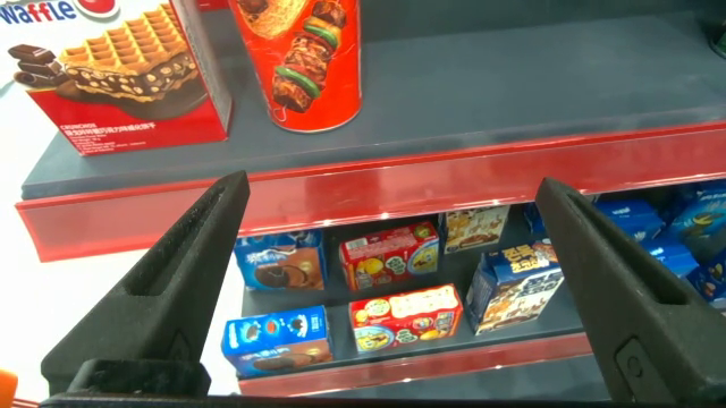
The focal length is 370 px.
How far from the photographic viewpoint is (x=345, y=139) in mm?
222

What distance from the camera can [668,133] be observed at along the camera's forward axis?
22.3 cm

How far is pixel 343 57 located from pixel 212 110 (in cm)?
7.9

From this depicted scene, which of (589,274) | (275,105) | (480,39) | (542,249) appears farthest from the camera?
(542,249)

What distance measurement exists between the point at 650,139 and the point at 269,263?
44.2cm

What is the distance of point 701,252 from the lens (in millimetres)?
577

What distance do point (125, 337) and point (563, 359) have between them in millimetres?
613

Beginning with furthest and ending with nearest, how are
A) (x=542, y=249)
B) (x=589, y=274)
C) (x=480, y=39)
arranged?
(x=542, y=249) → (x=480, y=39) → (x=589, y=274)

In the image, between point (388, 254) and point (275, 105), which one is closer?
point (275, 105)

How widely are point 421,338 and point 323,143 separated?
367mm

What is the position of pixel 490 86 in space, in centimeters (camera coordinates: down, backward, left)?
(-8.5, -25.6, -8.9)

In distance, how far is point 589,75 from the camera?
0.263m

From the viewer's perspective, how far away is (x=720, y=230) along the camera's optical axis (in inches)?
23.17

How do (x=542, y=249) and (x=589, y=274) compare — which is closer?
(x=589, y=274)

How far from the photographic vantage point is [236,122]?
235 mm

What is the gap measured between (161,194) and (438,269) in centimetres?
44.8

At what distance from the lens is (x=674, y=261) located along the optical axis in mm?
481

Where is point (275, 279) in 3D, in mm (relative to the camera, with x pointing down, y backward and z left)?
(103, -544, 128)

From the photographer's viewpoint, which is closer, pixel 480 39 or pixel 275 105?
pixel 275 105

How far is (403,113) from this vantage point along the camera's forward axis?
23.8 centimetres

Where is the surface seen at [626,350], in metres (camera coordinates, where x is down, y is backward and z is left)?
(0.031, -0.081, -0.059)

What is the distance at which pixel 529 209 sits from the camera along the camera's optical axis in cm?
61.3

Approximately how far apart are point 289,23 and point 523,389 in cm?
54.9
